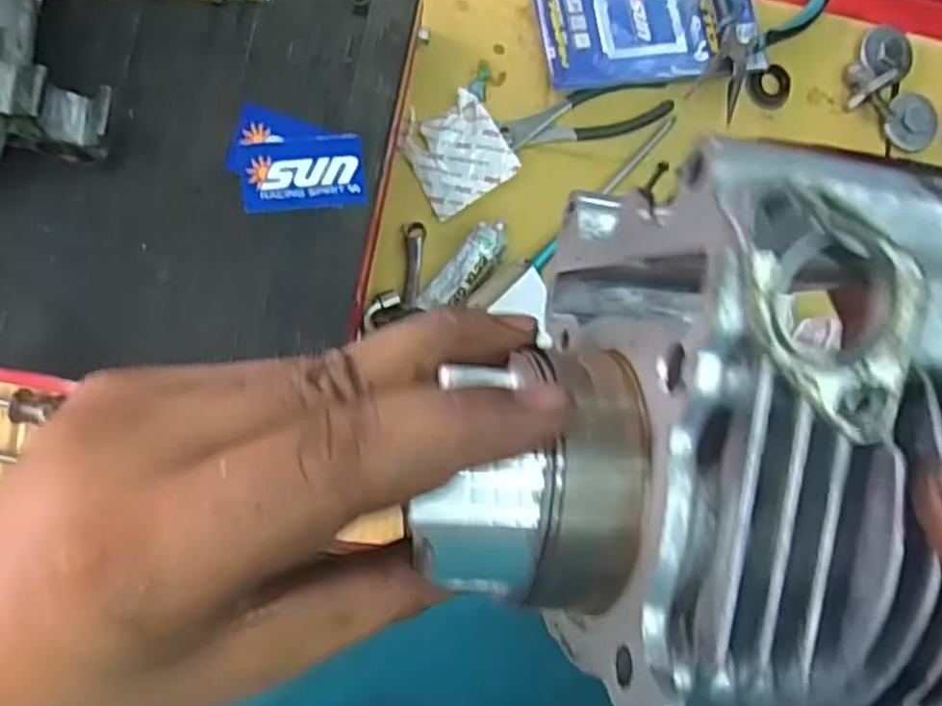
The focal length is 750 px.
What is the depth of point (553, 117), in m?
0.644
